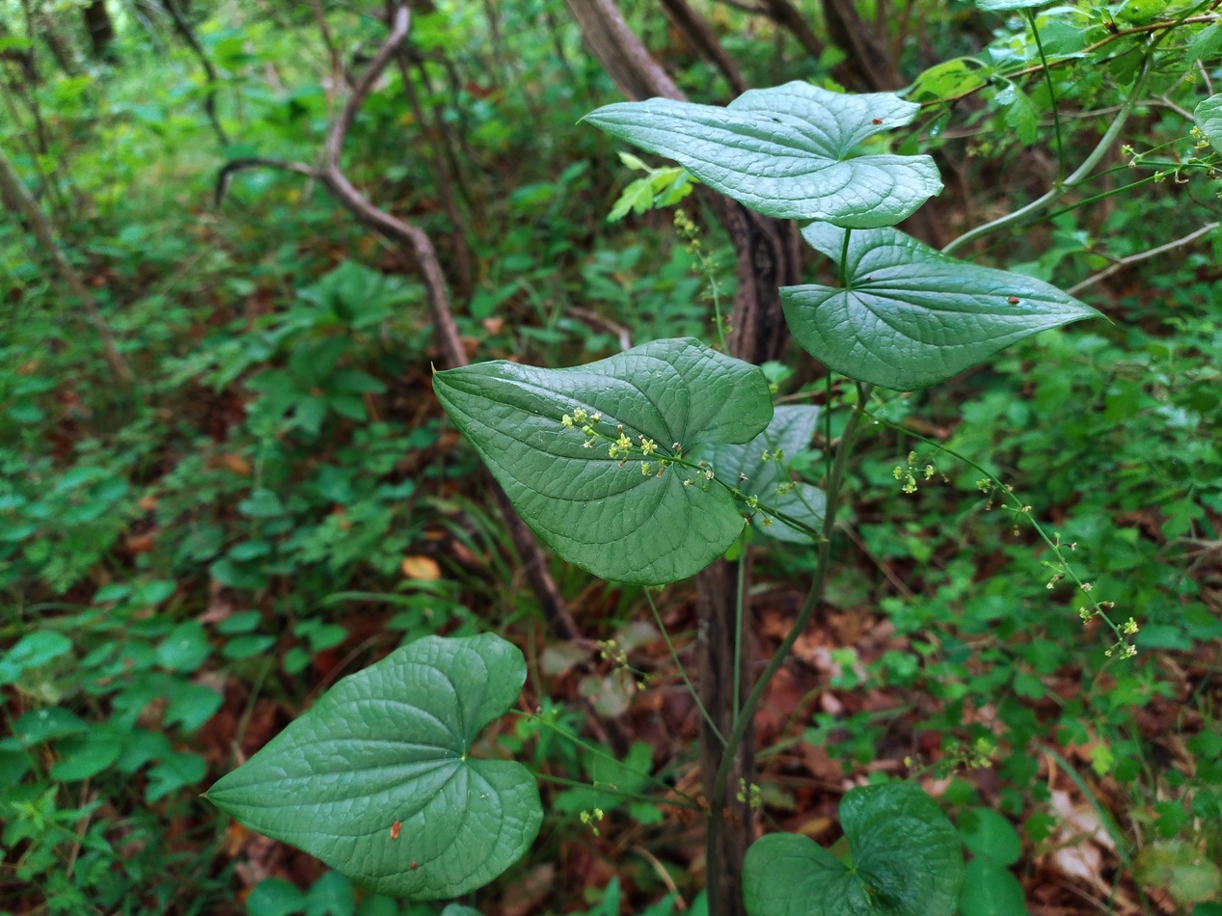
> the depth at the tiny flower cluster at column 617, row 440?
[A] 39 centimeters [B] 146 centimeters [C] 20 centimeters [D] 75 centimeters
[C]
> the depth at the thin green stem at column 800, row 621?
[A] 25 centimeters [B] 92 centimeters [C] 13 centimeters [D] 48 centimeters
[A]
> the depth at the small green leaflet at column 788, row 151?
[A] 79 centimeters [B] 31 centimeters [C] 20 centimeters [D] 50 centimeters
[C]
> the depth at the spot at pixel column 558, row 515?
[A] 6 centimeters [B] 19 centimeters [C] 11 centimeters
[B]
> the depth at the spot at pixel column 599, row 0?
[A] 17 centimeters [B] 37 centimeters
[B]
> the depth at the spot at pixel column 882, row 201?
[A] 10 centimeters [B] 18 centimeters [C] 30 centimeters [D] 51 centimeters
[B]
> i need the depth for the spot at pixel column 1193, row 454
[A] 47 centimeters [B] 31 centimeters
[B]
